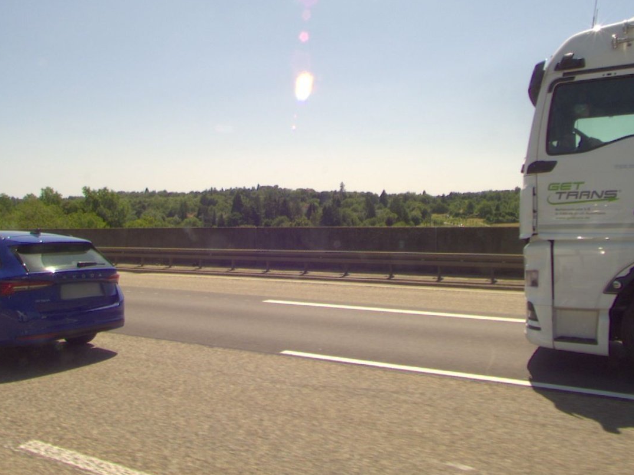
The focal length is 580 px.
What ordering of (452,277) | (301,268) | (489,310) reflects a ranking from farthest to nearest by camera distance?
(301,268) → (452,277) → (489,310)

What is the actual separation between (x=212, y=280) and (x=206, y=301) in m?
4.58

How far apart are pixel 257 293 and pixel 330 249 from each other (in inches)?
193

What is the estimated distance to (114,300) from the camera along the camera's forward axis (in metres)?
6.52

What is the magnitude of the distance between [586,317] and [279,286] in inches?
363

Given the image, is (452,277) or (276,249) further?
(276,249)

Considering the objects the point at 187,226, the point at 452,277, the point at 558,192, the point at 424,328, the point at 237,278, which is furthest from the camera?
the point at 187,226

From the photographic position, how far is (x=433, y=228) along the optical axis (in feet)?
53.4

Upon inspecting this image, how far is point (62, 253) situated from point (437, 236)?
38.6 ft

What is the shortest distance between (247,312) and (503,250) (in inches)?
315

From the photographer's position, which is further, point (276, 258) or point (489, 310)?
point (276, 258)

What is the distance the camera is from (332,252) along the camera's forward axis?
16.4 m

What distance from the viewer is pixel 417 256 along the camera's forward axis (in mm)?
15314

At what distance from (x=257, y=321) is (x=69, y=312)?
12.2ft

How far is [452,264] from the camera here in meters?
14.9

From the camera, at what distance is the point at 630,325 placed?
6613 millimetres

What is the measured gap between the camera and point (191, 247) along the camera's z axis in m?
20.4

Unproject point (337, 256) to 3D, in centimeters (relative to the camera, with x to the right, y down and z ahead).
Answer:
(55, 51, 1646)

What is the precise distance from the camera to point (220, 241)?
781 inches

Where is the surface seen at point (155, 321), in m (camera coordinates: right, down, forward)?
(-2.60, 1.30, 9.21)

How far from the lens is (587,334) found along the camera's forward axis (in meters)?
6.25

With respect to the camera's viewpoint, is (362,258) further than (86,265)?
Yes

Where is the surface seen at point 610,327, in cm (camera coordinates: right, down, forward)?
(297, 88, 614)
